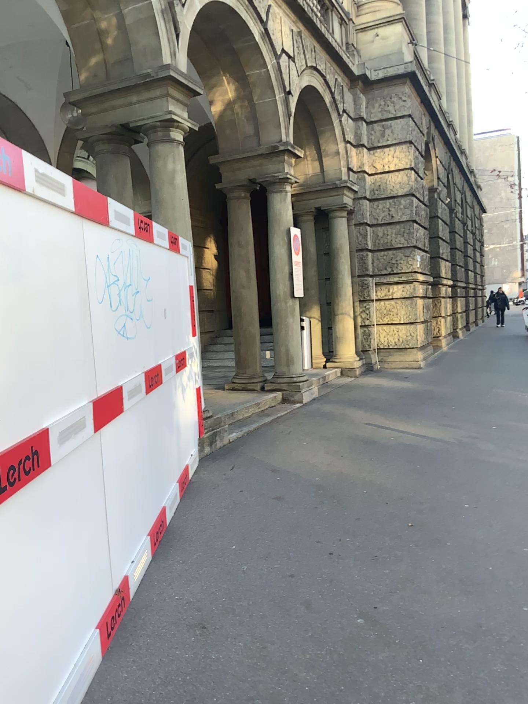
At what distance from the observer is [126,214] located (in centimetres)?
341

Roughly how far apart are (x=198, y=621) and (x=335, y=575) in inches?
32.6

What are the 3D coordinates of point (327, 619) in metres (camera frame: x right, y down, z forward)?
(0.31, 1.33, 2.82)

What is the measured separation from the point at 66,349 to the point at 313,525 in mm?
2295

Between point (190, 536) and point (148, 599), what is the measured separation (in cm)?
82

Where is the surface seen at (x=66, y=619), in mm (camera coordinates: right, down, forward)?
(-754, 1051, 2234)

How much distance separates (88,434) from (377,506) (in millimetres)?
2436

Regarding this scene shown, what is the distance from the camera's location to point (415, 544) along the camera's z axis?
11.8ft

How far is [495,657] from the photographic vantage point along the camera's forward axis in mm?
2486

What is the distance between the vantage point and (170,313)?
4.39 m

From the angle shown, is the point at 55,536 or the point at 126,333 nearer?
the point at 55,536

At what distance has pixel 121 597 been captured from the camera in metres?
2.79

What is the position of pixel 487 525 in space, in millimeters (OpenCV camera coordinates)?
(1472, 1189, 3834)

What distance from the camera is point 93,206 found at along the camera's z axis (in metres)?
2.82

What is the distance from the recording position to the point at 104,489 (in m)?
2.79

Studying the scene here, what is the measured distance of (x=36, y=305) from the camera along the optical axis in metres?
2.10

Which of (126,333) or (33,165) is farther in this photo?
(126,333)

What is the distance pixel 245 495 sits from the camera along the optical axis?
4.63 meters

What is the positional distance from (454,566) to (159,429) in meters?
2.05

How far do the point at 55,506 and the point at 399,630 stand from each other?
1.66m
